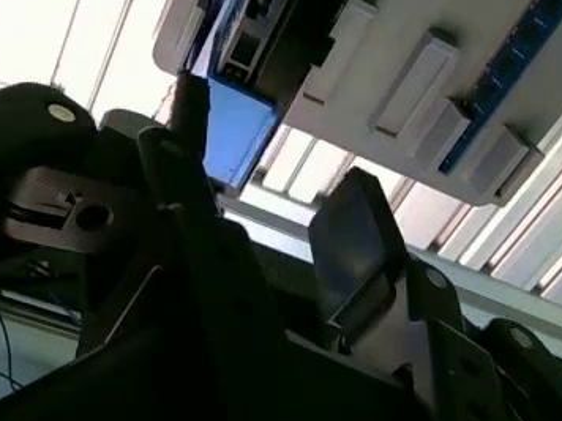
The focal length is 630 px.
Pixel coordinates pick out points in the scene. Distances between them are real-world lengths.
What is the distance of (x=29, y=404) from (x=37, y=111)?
0.054 metres

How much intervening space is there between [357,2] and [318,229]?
0.170 meters

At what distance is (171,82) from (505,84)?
0.163m

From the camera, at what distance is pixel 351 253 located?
0.443 feet

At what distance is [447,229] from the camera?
0.383 m

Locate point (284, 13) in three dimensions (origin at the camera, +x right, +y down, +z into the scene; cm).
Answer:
(0.1, -4.9, 15.4)

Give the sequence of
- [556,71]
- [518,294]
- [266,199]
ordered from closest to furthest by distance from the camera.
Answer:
[556,71] < [266,199] < [518,294]

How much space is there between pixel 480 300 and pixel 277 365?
1.196ft

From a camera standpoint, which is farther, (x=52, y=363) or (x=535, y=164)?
(x=52, y=363)

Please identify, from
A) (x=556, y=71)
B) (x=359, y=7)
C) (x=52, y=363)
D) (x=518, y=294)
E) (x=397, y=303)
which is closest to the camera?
(x=397, y=303)

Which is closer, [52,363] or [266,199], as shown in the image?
[266,199]

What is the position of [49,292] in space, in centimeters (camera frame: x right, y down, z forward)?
(-44.4, 15.8, 116.9)

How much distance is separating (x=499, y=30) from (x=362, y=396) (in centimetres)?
27.0

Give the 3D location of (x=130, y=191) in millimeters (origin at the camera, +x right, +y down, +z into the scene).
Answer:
(-25, -3, 103)

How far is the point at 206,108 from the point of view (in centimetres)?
13.4

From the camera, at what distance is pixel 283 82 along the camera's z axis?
0.164m

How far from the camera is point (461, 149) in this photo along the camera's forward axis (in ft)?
1.037

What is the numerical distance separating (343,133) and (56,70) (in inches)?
6.06

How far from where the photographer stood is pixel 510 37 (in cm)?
31.0

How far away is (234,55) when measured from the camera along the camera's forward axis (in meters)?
0.160

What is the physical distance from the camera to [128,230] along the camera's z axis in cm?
10.4

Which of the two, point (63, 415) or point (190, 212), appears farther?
point (190, 212)

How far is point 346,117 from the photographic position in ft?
1.078
